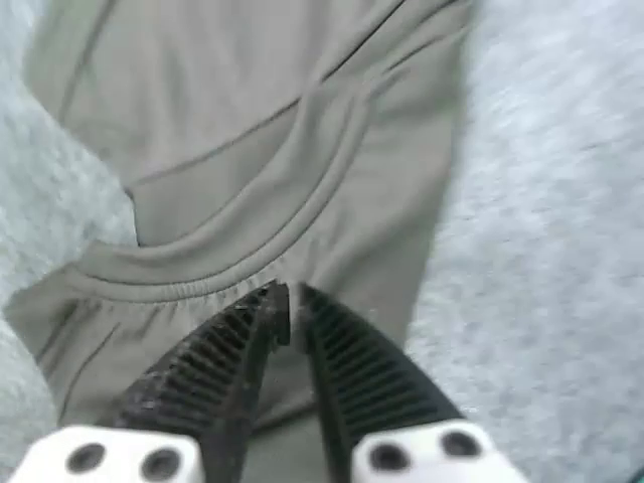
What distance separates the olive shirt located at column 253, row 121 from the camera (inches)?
6.7
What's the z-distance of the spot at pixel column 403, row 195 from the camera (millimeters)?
171
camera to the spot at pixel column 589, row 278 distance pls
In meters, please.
0.188
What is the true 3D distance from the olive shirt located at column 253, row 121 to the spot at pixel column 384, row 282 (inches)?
3.2
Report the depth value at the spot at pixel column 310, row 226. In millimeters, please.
177
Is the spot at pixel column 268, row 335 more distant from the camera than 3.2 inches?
yes
